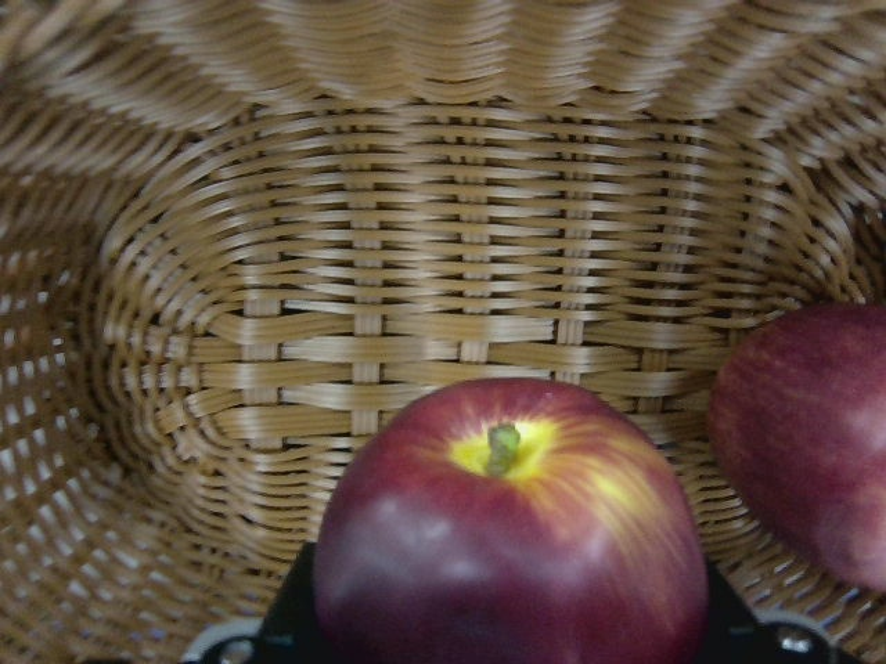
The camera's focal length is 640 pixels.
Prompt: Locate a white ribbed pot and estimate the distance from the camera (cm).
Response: I don't see any white ribbed pot in this image.

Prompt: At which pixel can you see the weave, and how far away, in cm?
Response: (362,277), 20.3 centimetres

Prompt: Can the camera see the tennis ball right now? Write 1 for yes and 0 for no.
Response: 0

